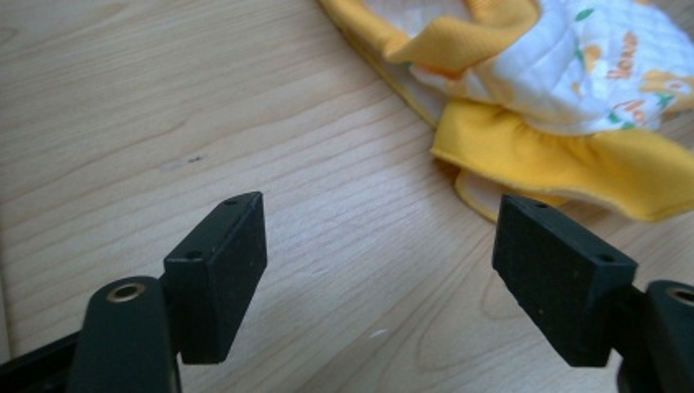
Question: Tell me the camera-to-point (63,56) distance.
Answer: 16.4 centimetres

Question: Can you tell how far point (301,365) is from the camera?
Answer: 11.0 centimetres

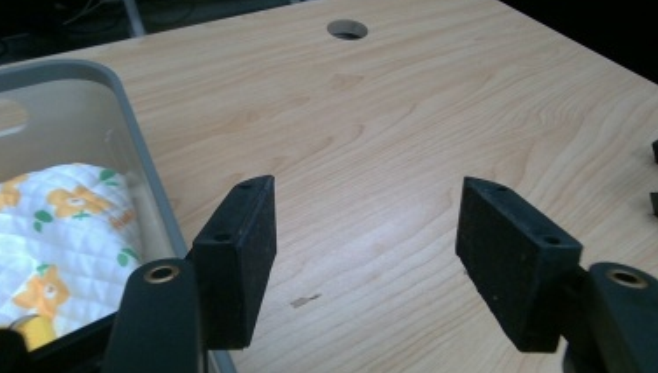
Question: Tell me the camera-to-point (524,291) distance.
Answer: 7.4 centimetres

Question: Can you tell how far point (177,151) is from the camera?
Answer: 30.4 centimetres

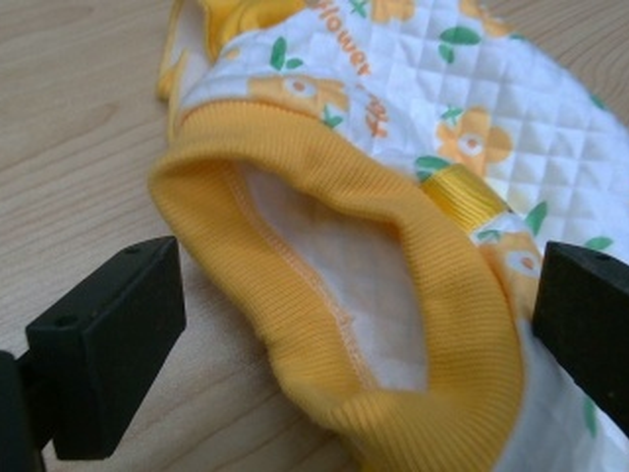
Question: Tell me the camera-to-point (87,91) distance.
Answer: 16.5 centimetres

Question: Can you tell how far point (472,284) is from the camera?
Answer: 9.6 centimetres

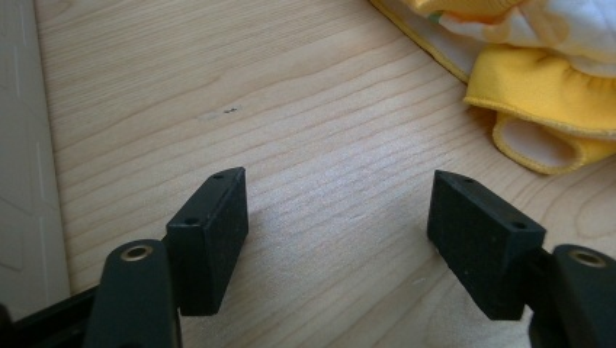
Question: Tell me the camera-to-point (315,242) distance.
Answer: 10.5 centimetres

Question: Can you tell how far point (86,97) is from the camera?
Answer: 13.5 centimetres

